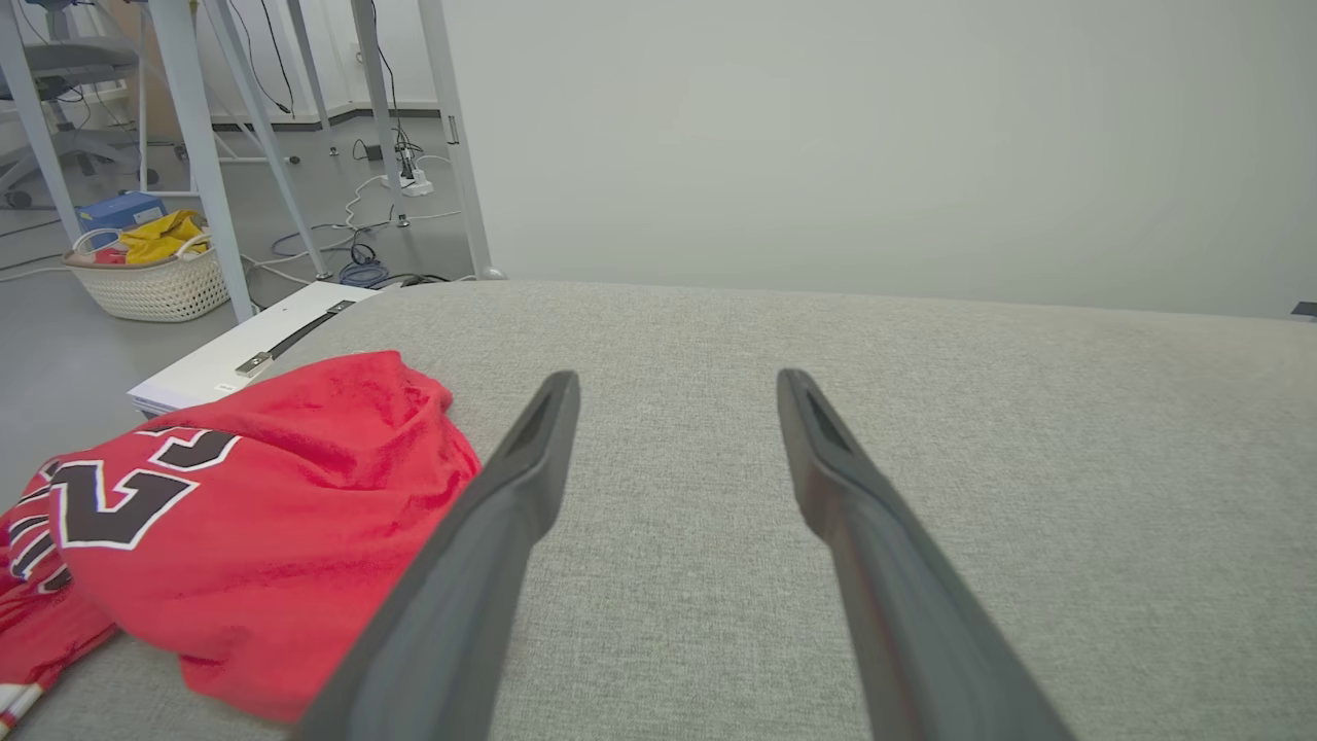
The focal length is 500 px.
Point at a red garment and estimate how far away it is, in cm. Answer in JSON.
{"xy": [249, 516], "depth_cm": 21.5}
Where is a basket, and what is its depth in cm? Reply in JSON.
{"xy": [171, 289], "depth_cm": 103.8}
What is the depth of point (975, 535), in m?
0.244
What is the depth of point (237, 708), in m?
0.187
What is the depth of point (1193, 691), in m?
0.188
